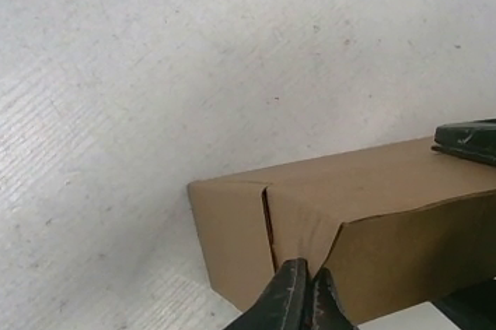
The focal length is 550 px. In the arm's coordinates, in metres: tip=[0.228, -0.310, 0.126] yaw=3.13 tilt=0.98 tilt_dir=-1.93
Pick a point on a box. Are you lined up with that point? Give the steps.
Box: at (440, 223)
Where the gripper would land if it went straight down: (231, 260)
Error right in the image ≈ 0.048 m
Error up in the image ≈ 0.016 m
Image right, in the arm's axes = (cos(yaw), sin(yaw)) = (cos(3.13), sin(3.13)) = (-1.000, 0.012)
Image up, in the arm's axes = (-sin(yaw), cos(yaw)) = (-0.012, -1.000)
Move = error right · image right + error up · image up = 0.048 · (-1.000, 0.012) + 0.016 · (-0.012, -1.000) = (-0.048, -0.015) m
New position = tip + move = (0.228, -0.310) + (-0.048, -0.015) = (0.180, -0.325) m
Distance to move = √((-0.048)² + (-0.015)²) = 0.050 m
Lined up (within 0.02 m)? 0.050 ≥ 0.02, so no
